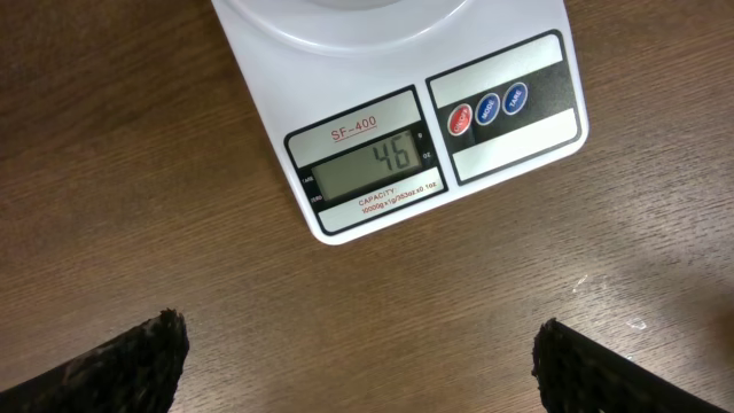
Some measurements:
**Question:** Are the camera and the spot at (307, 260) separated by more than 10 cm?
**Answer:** yes

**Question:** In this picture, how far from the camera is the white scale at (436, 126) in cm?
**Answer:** 18.4

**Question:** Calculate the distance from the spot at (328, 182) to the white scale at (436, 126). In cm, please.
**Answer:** 6.0

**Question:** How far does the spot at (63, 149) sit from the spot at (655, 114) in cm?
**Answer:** 32.6

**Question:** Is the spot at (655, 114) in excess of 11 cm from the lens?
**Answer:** yes

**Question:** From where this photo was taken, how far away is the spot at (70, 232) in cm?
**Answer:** 20.6

